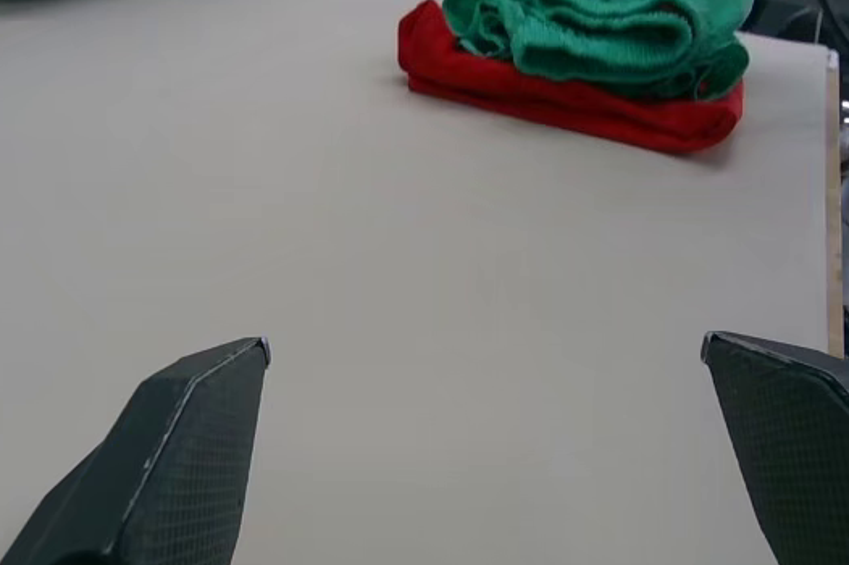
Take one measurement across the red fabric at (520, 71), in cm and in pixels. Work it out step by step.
Real span ≈ 22.2 cm
Opposite edges: (398, 39), (734, 128)
Span in pixels = √((734 - 398)² + (128 - 39)²) = 348 px
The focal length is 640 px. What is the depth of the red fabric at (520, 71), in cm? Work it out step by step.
Depth = focal length × real span / span in pixels = 640 × 22.2 / 348 = 40.8 cm
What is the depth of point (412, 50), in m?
0.43
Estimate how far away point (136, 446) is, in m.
0.06
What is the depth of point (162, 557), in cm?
6.1
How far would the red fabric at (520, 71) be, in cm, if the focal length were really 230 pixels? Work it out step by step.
Depth = focal length × real span / span in pixels = 230 × 22.2 / 348 = 14.7 cm
